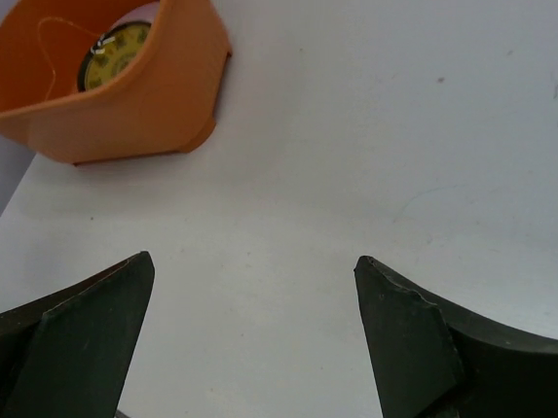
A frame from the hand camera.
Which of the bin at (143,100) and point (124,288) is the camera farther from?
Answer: the bin at (143,100)
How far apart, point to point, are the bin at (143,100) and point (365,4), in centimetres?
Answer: 34cm
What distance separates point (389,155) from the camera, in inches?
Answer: 17in
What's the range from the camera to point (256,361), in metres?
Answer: 0.39m
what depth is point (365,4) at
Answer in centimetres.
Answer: 55cm
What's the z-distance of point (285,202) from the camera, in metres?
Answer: 0.46m
